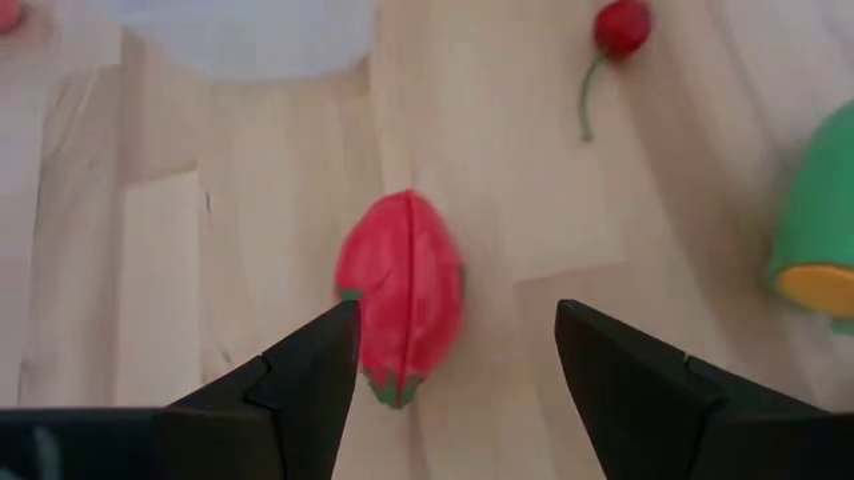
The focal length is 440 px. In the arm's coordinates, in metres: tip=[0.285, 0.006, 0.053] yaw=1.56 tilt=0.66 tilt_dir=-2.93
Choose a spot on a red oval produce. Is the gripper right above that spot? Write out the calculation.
Red oval produce: pixel (402, 296)
Spot straight below the gripper: (481, 337)
Offset right in the image ≈ -0.022 m
Offset up in the image ≈ 0.010 m
Image right, in the arm's axes = (cos(yaw), sin(yaw)) = (cos(1.56), sin(1.56)) = (0.011, 1.000)
Image up, in the arm's axes = (-sin(yaw), cos(yaw)) = (-1.000, 0.011)
Move = offset right × image right + offset up × image up = -0.022 × (0.011, 1.000) + 0.010 × (-1.000, 0.011) = (-0.010, -0.022) m
Goal = tip + move = (0.285, 0.006) + (-0.010, -0.022) = (0.275, -0.016) m
Distance to move = √((-0.010)² + (-0.022)²) = 0.024 m
Lined up (within 0.02 m)? 0.024 ≥ 0.02, so no
